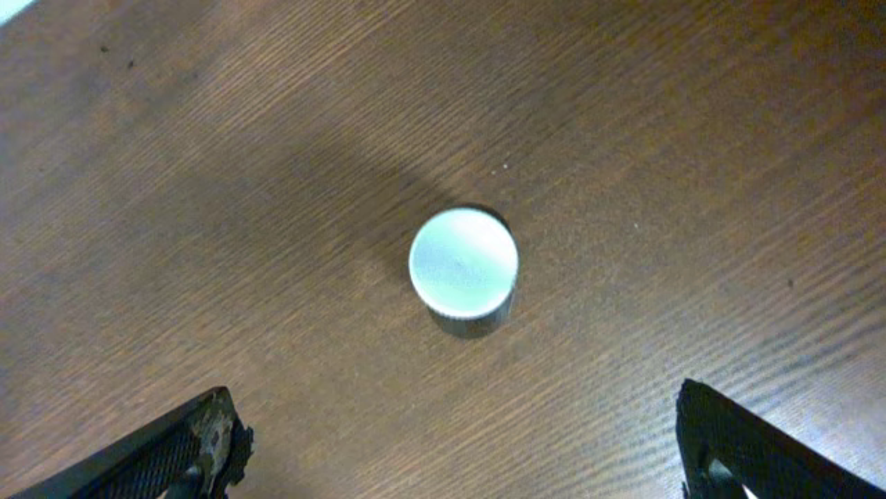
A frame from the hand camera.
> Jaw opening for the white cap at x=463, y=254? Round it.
0.03 metres.
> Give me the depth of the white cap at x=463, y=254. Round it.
0.12 metres.
